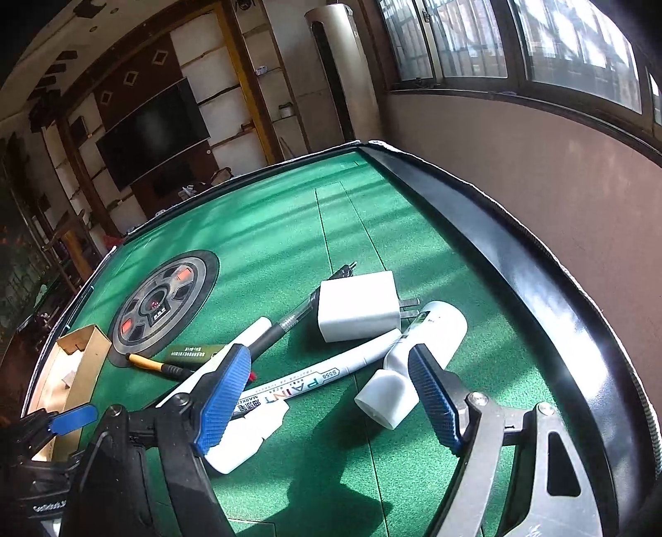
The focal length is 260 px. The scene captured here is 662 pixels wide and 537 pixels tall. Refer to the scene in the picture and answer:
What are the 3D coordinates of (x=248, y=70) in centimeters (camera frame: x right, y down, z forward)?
(-71.4, -180.9, 157.6)

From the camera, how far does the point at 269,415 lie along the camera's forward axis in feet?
0.459

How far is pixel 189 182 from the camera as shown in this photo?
2.195 m

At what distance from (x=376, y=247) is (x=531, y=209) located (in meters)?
0.897

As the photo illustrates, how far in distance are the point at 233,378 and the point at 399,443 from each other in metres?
0.100

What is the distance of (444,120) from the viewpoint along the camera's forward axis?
1.101m

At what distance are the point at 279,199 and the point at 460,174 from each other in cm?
113.8

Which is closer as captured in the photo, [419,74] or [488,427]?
[488,427]

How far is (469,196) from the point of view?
0.281 metres

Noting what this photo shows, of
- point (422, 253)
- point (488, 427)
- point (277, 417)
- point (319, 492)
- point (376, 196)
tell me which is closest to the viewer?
point (488, 427)

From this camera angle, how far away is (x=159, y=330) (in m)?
0.255

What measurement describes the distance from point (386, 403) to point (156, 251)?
1.843ft

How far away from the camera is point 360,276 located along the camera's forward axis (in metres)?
0.192

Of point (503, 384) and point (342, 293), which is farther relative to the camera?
point (342, 293)

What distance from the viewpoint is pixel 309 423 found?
14.4 cm

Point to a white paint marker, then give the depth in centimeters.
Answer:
(314, 378), 15.5 centimeters

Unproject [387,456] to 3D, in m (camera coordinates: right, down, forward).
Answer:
(0.032, 0.101, 0.116)

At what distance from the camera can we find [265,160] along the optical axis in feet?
7.328
